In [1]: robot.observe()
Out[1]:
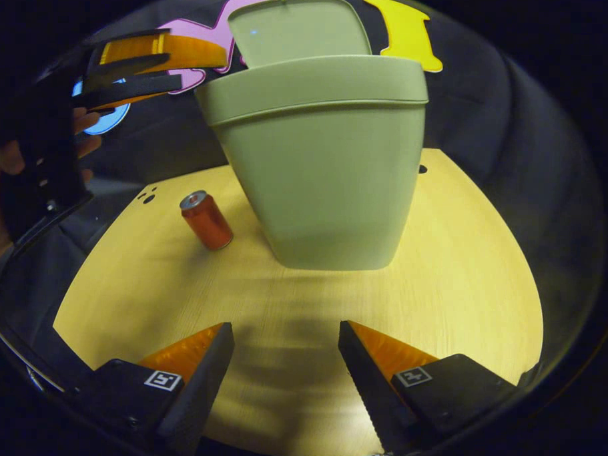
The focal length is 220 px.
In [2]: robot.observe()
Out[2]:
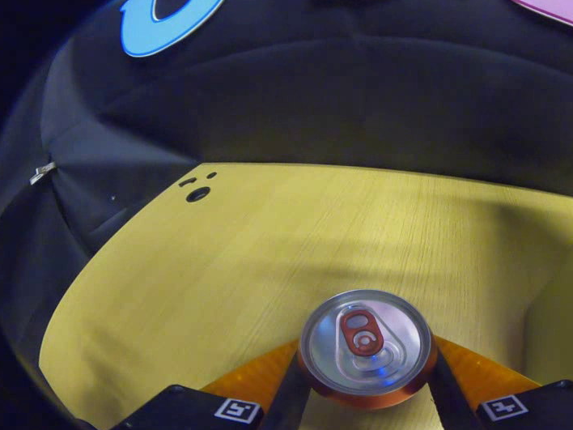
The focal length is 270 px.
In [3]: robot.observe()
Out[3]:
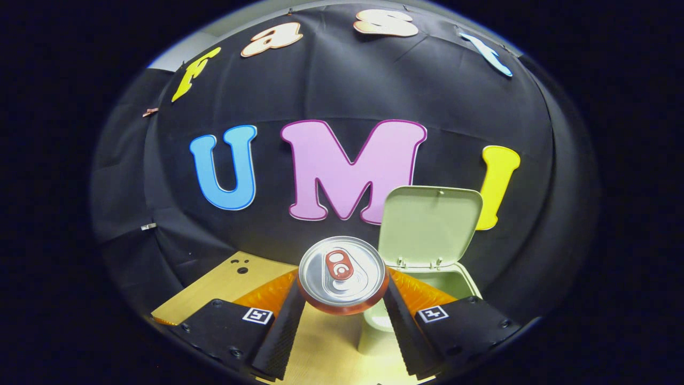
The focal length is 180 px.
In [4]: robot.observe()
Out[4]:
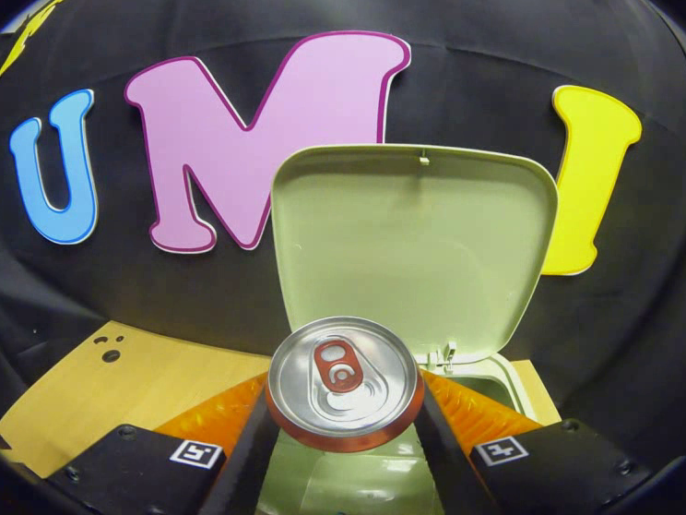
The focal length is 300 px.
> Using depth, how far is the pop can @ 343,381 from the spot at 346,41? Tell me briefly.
About 32.2 centimetres apart.
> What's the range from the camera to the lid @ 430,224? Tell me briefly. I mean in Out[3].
It's 27.9 centimetres away.
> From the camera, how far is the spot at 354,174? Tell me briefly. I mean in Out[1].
The depth is 18.1 centimetres.
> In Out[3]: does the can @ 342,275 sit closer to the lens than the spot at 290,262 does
yes
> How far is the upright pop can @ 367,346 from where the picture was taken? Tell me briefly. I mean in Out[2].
Around 8.7 centimetres.
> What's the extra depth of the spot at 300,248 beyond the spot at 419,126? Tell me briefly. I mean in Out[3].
by 24.4 centimetres
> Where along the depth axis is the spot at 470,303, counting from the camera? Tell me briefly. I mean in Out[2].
It's roughly 18.9 centimetres from the lens.
